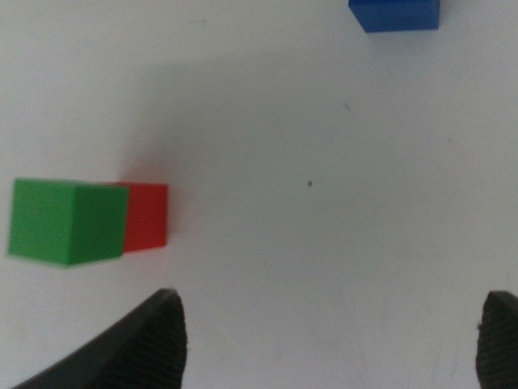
[request] fingertips to the red cube @ (148, 195), forward component along the tool axis only?
(A) 9.1 inches
(B) 28.3 inches
(C) 16.0 inches
[reply] (A) 9.1 inches
[request] Distance between end-effector fingertips and the green cube @ (69, 212)?
(A) 8.3 inches
(B) 4.1 inches
[reply] (A) 8.3 inches
[request] Tell me the sideways offset of the red cube @ (148, 195) relative to the end effector.
(A) 4.8 inches to the right
(B) 4.8 inches to the left
[reply] (B) 4.8 inches to the left
